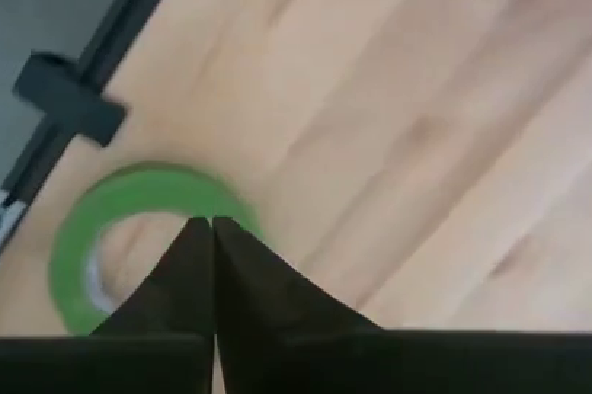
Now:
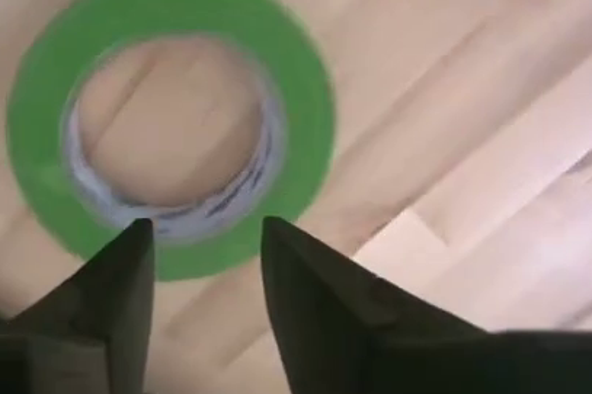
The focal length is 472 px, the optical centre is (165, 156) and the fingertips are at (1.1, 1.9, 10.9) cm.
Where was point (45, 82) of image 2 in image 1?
[71, 247]
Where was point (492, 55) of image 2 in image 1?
[390, 197]
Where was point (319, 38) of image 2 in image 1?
[255, 200]
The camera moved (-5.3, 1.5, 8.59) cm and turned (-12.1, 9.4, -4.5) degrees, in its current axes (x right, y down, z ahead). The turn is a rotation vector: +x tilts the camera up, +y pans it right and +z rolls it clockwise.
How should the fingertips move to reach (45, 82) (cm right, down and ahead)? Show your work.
Match in image 1: (71, 247)
Lens distortion: small
Corrected for the turn = (71, 247) rotated by (12.1, -9.4, 4.5) degrees = (-14, 137)
Disparity in x = -14 - 45 = -59 px
Pixels from centre = -14 - 165 = -179 px
Depth = (focal length · move right - pixels from centre · move ahead) / disparity = (472 · (-5.3) - (-179) · 8.59) / (-59) = (-2501.6 - (-1537.61)) / (-59) = -963.99 / (-59) = 16.3 cm
Right of the camera = (x - centre x) · depth / focal length = (45 - 165) · 16.3 / 472 = -4.1 cm
Down from the camera = (y - centre y) · depth / focal length = (82 - 156) · 16.3 / 472 = -2.6 cm
From the fingertips = (right, down, depth) - fingertips = (-4.1, -2.6, 16.3) - (1.1, 1.9, 10.9) = (-5.2, -4.5, 5.4) cm
Would the fingertips close on that exact spot? no
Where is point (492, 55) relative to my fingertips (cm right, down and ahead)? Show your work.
Match in image 1: (390, 197)
Lens distortion: small
Corrected for the turn = (390, 197) rotated by (12.1, -9.4, 4.5) degrees = (301, 111)
Disparity in x = 301 - 492 = -191 px
Pixels from centre = 301 - 165 = 136 px
Depth = (focal length · move right - pixels from centre · move ahead) / disparity = (472 · (-5.3) - 136 · 8.59) / (-191) = (-2501.6 - 1168.24) / (-191) = -3669.84 / (-191) = 19.2 cm
Right of the camera ≈ 13.5 cm
Down from the camera ≈ -4.2 cm
From the fingertips = (right, down, depth) - fingertips = (13.5, -4.2, 19.2) - (1.1, 1.9, 10.9) = (12.4, -6.1, 8.3) cm
Would the fingertips close on that exact spot? no
